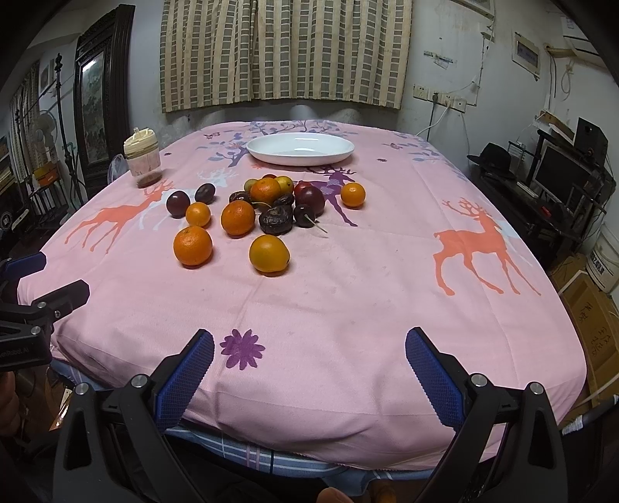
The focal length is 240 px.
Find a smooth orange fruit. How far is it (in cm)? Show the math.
Position in the image: (353, 192)
Endpoints: (340, 195), (365, 195)
Span in the image = 365 - 340 = 25 px
Physical span ≈ 3.7 cm
Distance from the camera = focal length · physical span / span in the image = 240 · 3.7 / 25 = 35.5 cm
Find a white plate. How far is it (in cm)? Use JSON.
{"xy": [284, 149], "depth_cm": 56.4}
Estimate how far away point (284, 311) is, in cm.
19.0
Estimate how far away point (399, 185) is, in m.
0.419
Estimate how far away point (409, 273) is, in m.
0.244
